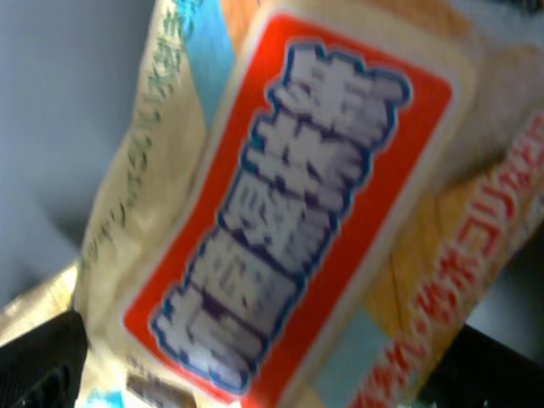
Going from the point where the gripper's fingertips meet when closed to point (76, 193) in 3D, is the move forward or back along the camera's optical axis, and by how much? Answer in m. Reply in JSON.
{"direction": "forward", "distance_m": 0.051}

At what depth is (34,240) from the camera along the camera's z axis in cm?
15.3

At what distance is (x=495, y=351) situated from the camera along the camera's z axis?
2.80 inches

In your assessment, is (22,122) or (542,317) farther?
(22,122)

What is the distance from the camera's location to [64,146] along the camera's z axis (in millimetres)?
143

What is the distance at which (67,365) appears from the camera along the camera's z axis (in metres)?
0.086

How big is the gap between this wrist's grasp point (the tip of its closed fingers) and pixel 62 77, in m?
0.120

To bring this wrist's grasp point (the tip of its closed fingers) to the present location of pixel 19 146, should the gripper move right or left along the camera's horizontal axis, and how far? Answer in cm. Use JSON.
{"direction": "left", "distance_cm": 9.7}

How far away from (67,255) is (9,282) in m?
0.034

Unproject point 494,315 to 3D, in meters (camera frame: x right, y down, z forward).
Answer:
(0.073, 0.037, 0.125)

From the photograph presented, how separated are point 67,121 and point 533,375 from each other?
16.0cm

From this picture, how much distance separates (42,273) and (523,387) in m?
0.170

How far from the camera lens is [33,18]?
0.440ft

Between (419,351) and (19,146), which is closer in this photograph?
(419,351)

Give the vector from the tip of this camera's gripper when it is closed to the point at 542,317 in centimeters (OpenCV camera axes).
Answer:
(9.1, 0.2, 2.4)

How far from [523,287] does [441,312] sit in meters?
0.078

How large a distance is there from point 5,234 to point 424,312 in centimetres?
16.9

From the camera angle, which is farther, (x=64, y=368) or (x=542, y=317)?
(x=542, y=317)

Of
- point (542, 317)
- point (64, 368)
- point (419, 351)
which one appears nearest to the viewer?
point (419, 351)

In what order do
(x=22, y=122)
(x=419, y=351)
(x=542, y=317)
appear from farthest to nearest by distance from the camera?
(x=22, y=122) > (x=542, y=317) > (x=419, y=351)

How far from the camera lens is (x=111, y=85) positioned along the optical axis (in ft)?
0.447

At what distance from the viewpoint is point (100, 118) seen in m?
0.139

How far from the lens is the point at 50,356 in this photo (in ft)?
0.261

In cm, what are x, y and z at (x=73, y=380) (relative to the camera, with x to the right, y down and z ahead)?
(-5.0, 4.4, 8.9)

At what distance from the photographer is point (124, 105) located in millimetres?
137

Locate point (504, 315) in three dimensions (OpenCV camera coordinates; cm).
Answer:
(7.6, 3.6, 12.4)

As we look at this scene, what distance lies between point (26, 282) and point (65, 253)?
2.6 centimetres
